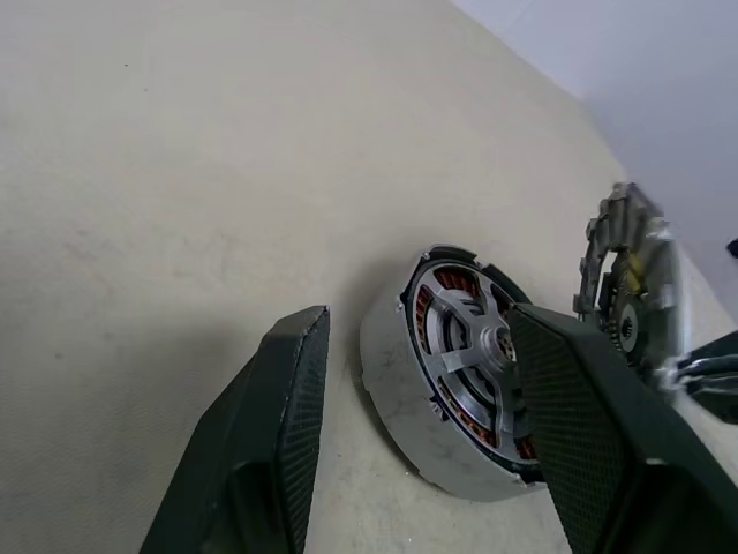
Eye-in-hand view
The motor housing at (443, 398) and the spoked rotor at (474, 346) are 2.7 centimeters apart.
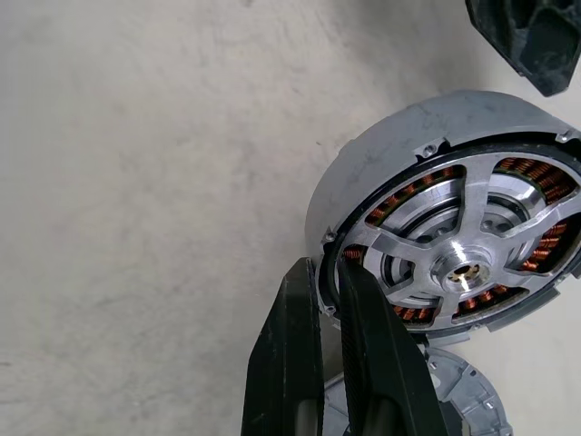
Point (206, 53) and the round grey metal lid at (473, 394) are 18.6 centimeters apart.
